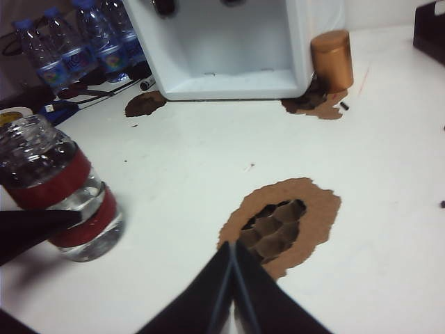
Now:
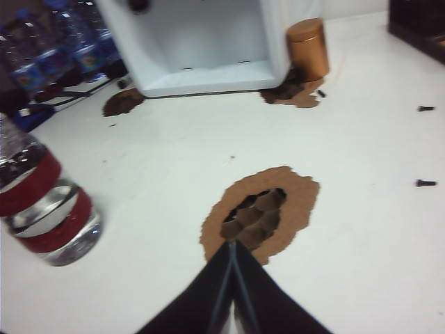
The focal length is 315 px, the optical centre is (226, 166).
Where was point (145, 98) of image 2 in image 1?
[167, 101]
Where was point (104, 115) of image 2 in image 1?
[126, 115]
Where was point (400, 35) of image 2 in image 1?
[426, 50]
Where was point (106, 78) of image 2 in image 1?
[129, 79]
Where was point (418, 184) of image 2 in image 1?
[441, 205]
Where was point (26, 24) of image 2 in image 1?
[55, 22]
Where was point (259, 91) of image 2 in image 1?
[281, 100]
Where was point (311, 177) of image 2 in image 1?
[332, 191]
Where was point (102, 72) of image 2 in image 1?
[125, 72]
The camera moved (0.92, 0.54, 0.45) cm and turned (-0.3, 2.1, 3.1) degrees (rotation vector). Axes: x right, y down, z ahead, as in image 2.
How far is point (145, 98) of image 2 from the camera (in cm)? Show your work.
In image 1: (167, 101)
Lens distortion: small
Without the rotation = (167, 101) rotated by (0.3, -2.1, -3.1) degrees = (151, 102)
Shift in x = 151 - 145 = 6 px, too small to triangulate
Depth by eye ≈ 53.9 cm
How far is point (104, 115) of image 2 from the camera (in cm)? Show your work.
In image 1: (126, 115)
Lens distortion: small
Without the rotation = (126, 115) rotated by (0.3, -2.1, -3.1) degrees = (110, 119)
Shift in x = 110 - 104 = 6 px, too small to triangulate
Depth by eye ≈ 53.5 cm
